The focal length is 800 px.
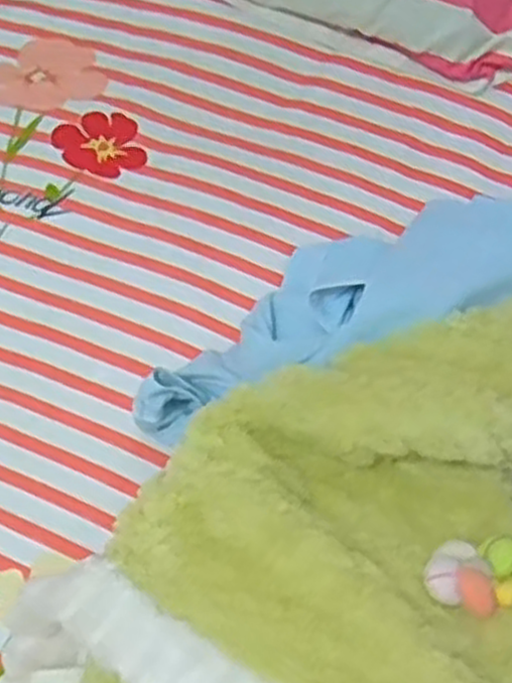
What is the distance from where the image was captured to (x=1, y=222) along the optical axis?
0.828m

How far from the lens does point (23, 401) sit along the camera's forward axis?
0.776 metres

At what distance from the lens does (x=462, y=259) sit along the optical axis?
2.362ft

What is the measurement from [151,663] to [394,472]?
0.214 metres

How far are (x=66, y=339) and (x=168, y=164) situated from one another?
21.1 centimetres

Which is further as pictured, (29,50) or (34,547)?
(29,50)

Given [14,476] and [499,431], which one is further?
[14,476]

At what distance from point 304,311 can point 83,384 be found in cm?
22.5

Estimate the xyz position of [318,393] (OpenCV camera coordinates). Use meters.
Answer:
(0.047, 0.037, 0.589)

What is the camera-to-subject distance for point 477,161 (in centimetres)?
77.7

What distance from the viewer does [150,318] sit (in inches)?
30.60

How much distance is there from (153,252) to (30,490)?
0.245 meters

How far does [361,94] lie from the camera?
2.702 feet

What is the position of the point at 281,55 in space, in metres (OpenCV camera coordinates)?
(0.028, -0.314, 0.852)

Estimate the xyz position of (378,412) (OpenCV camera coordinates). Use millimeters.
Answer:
(90, 51, 584)

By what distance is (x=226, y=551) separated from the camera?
581 mm

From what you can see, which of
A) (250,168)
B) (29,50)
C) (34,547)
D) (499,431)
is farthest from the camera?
(29,50)

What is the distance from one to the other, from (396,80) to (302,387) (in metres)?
0.403

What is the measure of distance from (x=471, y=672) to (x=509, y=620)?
0.050m

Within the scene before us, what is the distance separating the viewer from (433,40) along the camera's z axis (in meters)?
0.786

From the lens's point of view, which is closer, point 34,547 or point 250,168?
point 34,547

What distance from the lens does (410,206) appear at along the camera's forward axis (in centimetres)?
77.5

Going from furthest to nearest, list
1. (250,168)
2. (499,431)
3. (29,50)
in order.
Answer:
(29,50), (250,168), (499,431)
